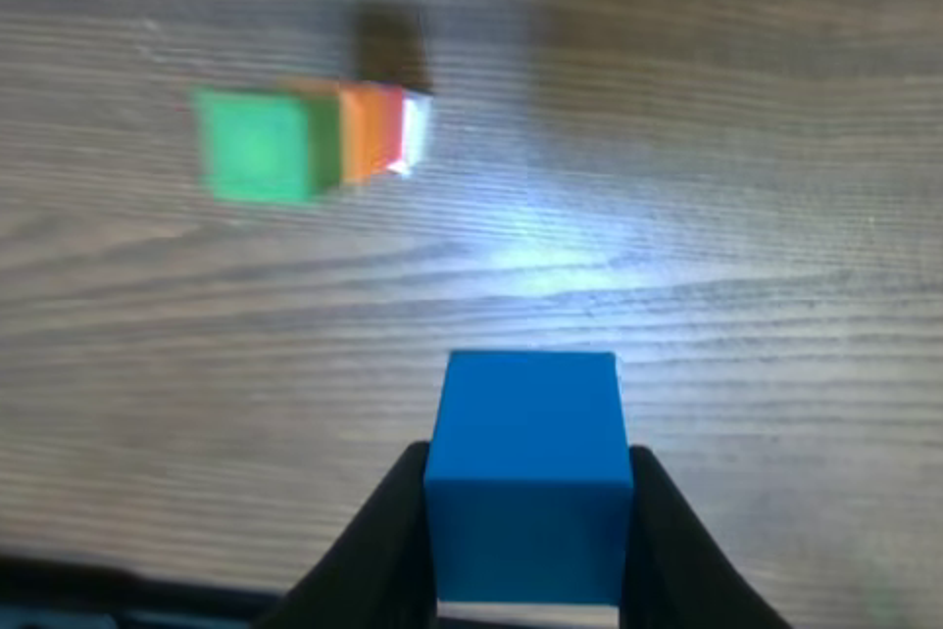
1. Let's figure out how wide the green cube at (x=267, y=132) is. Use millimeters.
33 millimeters.
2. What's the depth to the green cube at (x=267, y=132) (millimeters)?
154 millimeters.
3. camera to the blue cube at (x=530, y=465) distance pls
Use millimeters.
79 millimeters.
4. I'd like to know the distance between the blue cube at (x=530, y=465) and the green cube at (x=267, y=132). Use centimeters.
11.4 centimeters.
